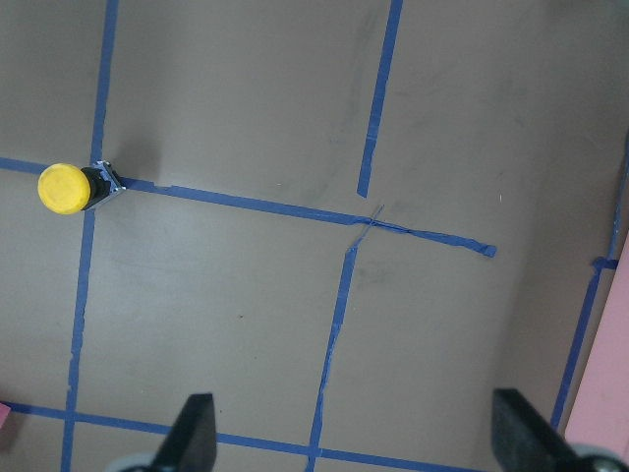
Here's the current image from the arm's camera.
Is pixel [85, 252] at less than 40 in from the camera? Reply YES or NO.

YES

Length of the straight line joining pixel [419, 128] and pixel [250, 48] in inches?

6.5 in

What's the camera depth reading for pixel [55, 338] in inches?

17.2 in

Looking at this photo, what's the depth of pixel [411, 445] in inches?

18.1 in

